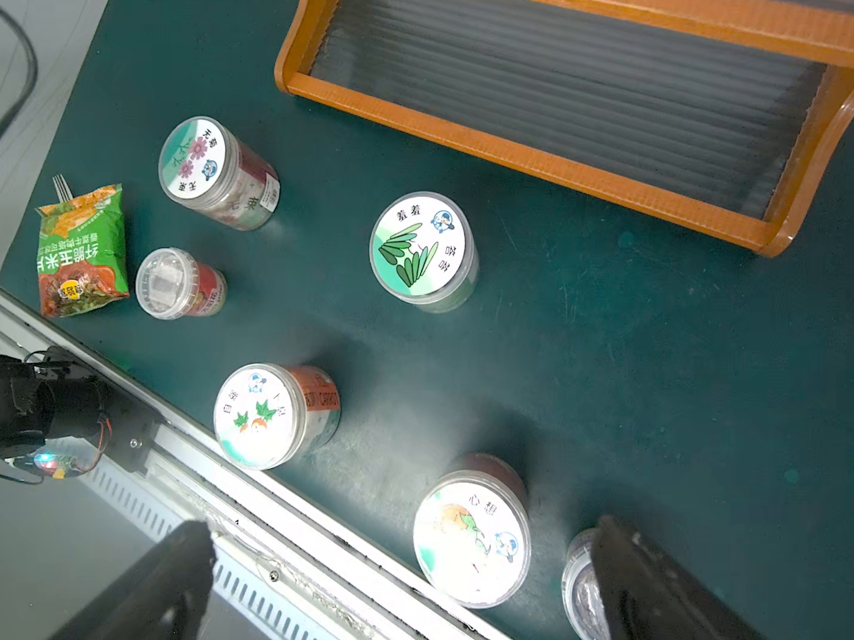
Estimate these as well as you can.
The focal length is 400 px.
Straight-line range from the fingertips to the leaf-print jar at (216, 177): 38 cm.
